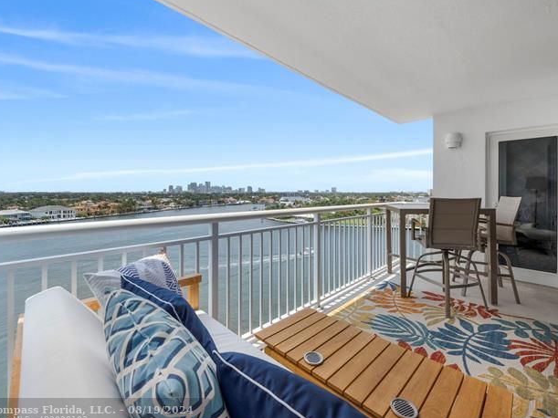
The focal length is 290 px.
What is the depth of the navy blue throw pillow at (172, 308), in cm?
93.4
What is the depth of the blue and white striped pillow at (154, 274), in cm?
136.7
